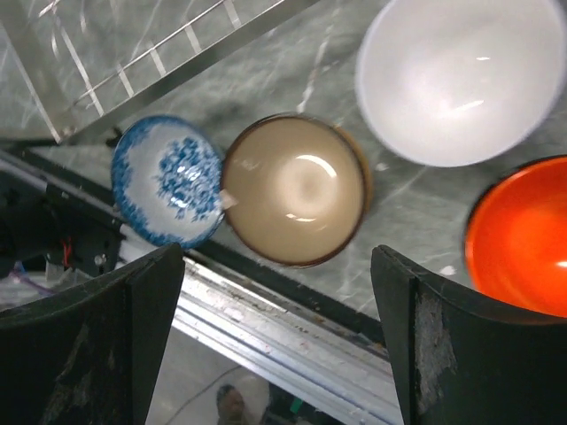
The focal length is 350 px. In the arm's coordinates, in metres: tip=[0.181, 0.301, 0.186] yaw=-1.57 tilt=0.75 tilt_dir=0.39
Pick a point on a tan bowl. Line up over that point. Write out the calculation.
Tan bowl: at (297, 189)
Spot straight below the gripper: (344, 197)
Error right in the image ~ -0.042 m
Error up in the image ~ 0.004 m
Image right, in the arm's axes = (cos(yaw), sin(yaw)) = (cos(-1.57), sin(-1.57)) = (0.001, -1.000)
Image up, in the arm's axes = (-sin(yaw), cos(yaw)) = (1.000, 0.001)
Move = error right * image right + error up * image up = -0.042 * (0.001, -1.000) + 0.004 * (1.000, 0.001) = (0.004, 0.042) m
Target = tip + move = (0.181, 0.301) + (0.004, 0.042) = (0.185, 0.343) m
Distance to move = sqrt(0.004**2 + 0.042**2) = 0.042 m
Lined up before the move (within 0.02 m)? 0.042 >= 0.02, so no
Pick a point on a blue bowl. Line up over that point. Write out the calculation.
Blue bowl: at (168, 192)
Spot straight below the gripper: (344, 197)
Error right in the image ~ -0.180 m
Error up in the image ~ -0.008 m
Image right, in the arm's axes = (cos(yaw), sin(yaw)) = (cos(-1.57), sin(-1.57)) = (0.001, -1.000)
Image up, in the arm's axes = (-sin(yaw), cos(yaw)) = (1.000, 0.001)
Move = error right * image right + error up * image up = -0.180 * (0.001, -1.000) + (-0.008) * (1.000, 0.001) = (-0.008, 0.180) m
Target = tip + move = (0.181, 0.301) + (-0.008, 0.180) = (0.173, 0.481) m
Distance to move = sqrt((-0.008)**2 + 0.180**2) = 0.180 m
Lined up before the move (within 0.02 m)? 0.180 >= 0.02, so no
